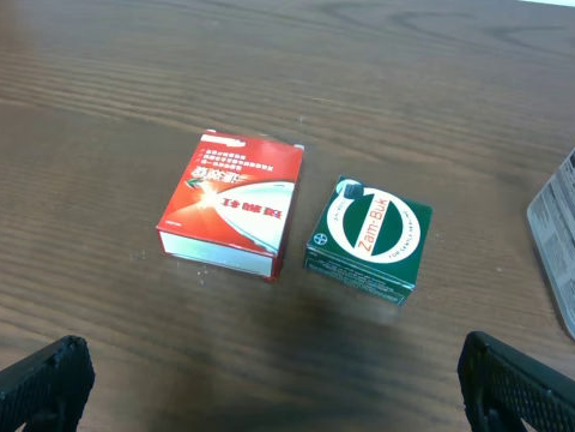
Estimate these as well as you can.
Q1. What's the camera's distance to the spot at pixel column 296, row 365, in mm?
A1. 207

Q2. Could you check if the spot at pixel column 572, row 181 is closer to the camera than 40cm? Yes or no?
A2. yes

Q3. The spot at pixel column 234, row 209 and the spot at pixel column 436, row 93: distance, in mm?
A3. 249

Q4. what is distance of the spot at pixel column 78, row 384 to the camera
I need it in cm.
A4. 8.8

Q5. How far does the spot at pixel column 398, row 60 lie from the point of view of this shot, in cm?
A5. 40.2

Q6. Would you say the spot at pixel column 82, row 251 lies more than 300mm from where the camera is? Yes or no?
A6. no

